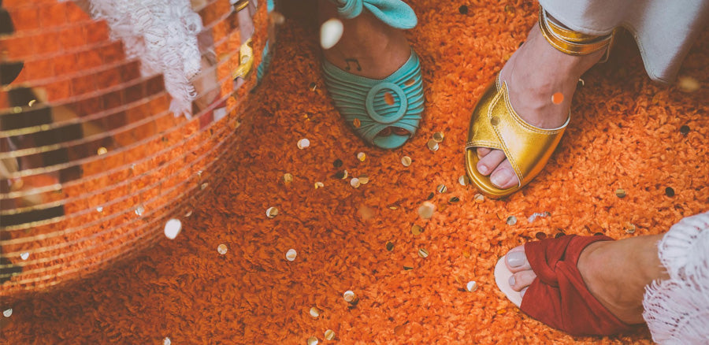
Find out if the red knotted sandal near (561, 288) is farther than 85 cm from the camera
Reply YES or NO.
NO

Give the depth of the point at (343, 64) relative to the camera. (in cm)
Roughly 73.3 cm.

Camera-to-point at (221, 218) range? (in cm)
73.1 cm or so.

i need the depth for the point at (455, 275)
(in cm)
Roughly 72.5 cm from the viewpoint.

The point at (163, 254) — depth? (in cm)
Approximately 71.5 cm.

Determine the distance from the red knotted sandal near (561, 288) to the point at (343, 64). (in cm)
Approximately 33.0 cm.

